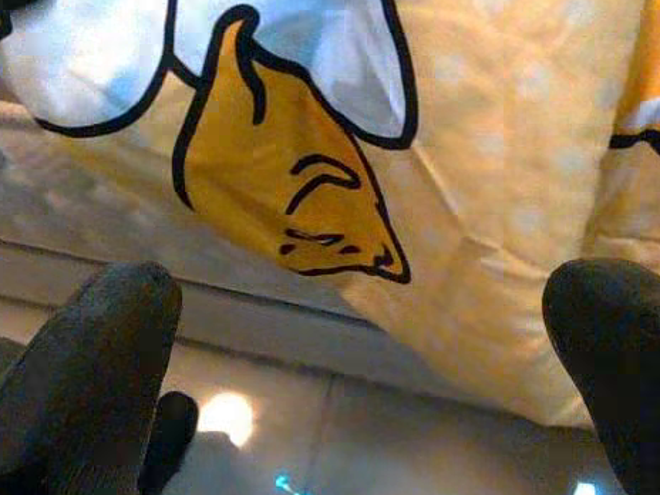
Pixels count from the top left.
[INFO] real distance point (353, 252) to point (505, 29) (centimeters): 15
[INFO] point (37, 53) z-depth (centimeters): 24
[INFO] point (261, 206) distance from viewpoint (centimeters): 28
